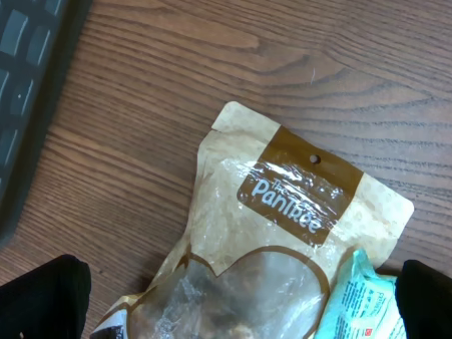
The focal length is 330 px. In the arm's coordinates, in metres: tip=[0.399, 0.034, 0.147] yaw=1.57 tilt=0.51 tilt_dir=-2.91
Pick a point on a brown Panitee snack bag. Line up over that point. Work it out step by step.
Brown Panitee snack bag: at (289, 209)
Going straight down, the gripper lands at: (262, 216)
Gap right in the image: about 0.018 m
Gap up in the image: about 0.005 m
Image right, in the arm's axes = (cos(yaw), sin(yaw)) = (cos(1.57), sin(1.57)) = (0.001, 1.000)
Image up, in the arm's axes = (-sin(yaw), cos(yaw)) = (-1.000, 0.001)
Move = gap right * image right + gap up * image up = 0.018 * (0.001, 1.000) + 0.005 * (-1.000, 0.001) = (-0.005, 0.018) m
New position = tip + move = (0.399, 0.034) + (-0.005, 0.018) = (0.394, 0.052) m
Distance to move = sqrt((-0.005)^2 + 0.018^2) = 0.019 m
Lined up already (within 0.02 m)? 0.019 < 0.02, so yes
